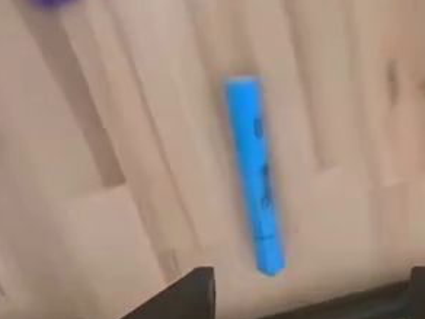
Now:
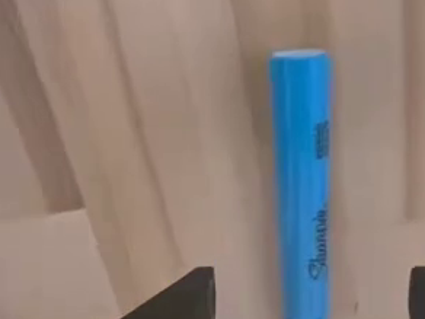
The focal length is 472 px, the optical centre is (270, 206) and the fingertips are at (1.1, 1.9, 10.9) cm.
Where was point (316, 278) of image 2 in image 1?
[266, 209]
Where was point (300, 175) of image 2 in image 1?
[250, 151]
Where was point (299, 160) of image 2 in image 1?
[248, 144]
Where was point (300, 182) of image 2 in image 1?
[250, 155]
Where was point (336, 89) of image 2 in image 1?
[265, 98]
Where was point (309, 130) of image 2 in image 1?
[251, 124]
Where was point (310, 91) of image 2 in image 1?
[250, 104]
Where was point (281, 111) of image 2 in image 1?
[234, 114]
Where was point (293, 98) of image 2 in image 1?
[240, 110]
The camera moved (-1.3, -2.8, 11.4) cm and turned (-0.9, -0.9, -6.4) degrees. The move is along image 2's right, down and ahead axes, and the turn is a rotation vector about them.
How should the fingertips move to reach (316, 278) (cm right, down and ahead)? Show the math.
Same point in image 1: (266, 209)
Lens distortion: small
With the camera's turn undone = (266, 209) rotated by (0.9, 0.9, 6.4) degrees = (274, 202)
Disparity in y = 202 - 278 = -76 px
Pixels from centre = 202 - 206 = -4 px
Depth = (focal length × move down - pixels from centre × move ahead) / disparity = (472 × (-2.8) - (-4) × 11.4) / (-76) = (-1321.6 - (-45.6)) / (-76) = -1276 / (-76) = 16.8 cm
Right of the camera = (x - centre x) × depth / focal length = (316 - 270) × 16.8 / 472 = 1.6 cm
Down from the camera = (y - centre y) × depth / focal length = (278 - 206) × 16.8 / 472 = 2.6 cm
From the fingertips = (right, down, depth) - fingertips = (1.6, 2.6, 16.8) - (1.1, 1.9, 10.9) = (0.5, 0.7, 5.9) cm
Would closing now pinch that exact spot? no
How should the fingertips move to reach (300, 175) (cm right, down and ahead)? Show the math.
Same point in image 1: (250, 151)
Lens distortion: small
With the camera's turn undone = (250, 151) rotated by (0.9, 0.9, 6.4) degrees = (264, 142)
Disparity in x = 264 - 300 = -36 px
Pixels from centre = 264 - 270 = -6 px
Depth = (focal length × move right - pixels from centre × move ahead) / disparity = (472 × (-1.3) - (-6) × 11.4) / (-36) = (-613.6 - (-68.4)) / (-36) = -545.2 / (-36) = 15.1 cm
Right of the camera = (x - centre x) × depth / focal length = (300 - 270) × 15.1 / 472 = 1.0 cm
Down from the camera = (y - centre y) × depth / focal length = (175 - 206) × 15.1 / 472 = -1.0 cm
From the fingertips = (right, down, depth) - fingertips = (1.0, -1.0, 15.1) - (1.1, 1.9, 10.9) = (-0.1, -2.9, 4.2) cm
Would closing now pinch that exact spot? no
